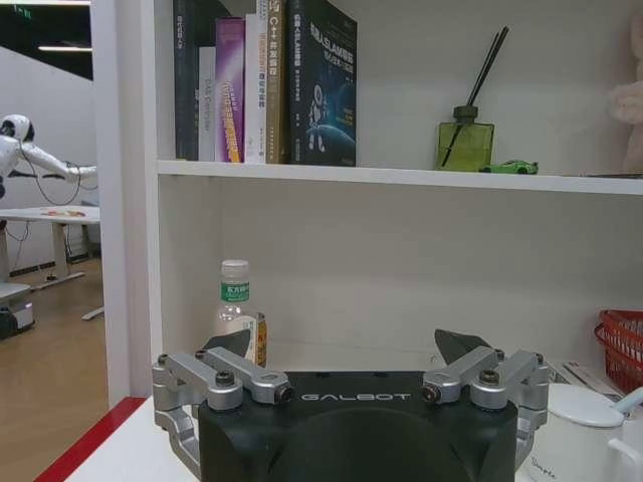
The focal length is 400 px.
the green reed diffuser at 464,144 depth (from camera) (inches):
26.4
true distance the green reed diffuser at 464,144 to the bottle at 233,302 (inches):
18.1
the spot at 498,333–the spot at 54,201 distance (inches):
186.9
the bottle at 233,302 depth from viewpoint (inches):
22.6
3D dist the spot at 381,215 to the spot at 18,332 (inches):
114.6
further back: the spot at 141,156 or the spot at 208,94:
spot at 141,156
